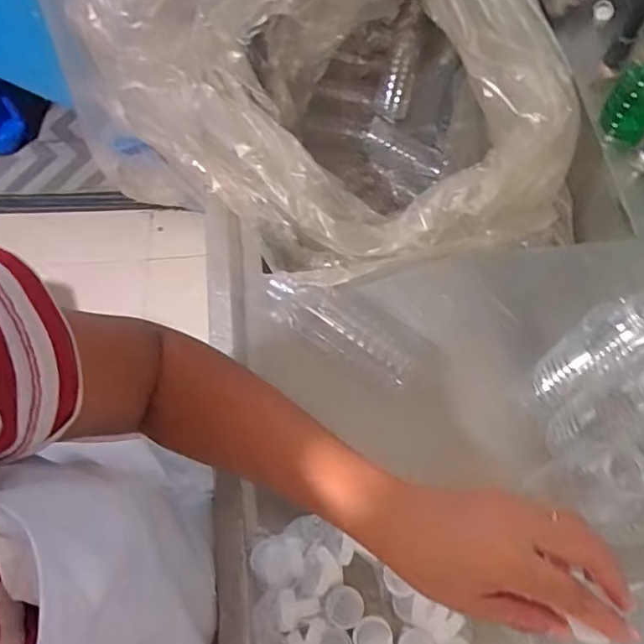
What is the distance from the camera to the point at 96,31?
1120mm

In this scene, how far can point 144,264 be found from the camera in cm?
164.9

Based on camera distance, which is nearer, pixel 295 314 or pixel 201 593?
pixel 201 593

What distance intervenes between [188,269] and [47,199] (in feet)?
1.816

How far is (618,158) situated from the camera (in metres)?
0.700

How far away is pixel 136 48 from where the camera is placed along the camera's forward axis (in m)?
0.680

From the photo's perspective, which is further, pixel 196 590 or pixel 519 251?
pixel 519 251

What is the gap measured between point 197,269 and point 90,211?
38.6 cm

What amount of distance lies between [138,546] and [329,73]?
835 mm

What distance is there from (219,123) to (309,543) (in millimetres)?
491

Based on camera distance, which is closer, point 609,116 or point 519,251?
point 519,251

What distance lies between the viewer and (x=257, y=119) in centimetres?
64.4

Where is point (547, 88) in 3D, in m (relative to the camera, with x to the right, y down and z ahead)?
(0.253, -0.261, 0.608)

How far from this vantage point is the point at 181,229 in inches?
65.56

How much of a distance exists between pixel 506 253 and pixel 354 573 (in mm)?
373

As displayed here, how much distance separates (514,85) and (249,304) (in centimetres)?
39.8

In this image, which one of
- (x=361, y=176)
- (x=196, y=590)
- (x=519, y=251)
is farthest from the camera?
(x=361, y=176)

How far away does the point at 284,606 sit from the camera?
0.446 metres

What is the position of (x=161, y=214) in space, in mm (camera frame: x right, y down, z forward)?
(-471, -316, 1635)

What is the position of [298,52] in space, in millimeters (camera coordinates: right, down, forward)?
(-33, -379, 779)

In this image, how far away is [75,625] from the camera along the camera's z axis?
0.229m

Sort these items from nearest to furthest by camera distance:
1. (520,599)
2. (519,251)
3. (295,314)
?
(520,599) < (295,314) < (519,251)

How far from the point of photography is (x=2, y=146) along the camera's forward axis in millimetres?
1855
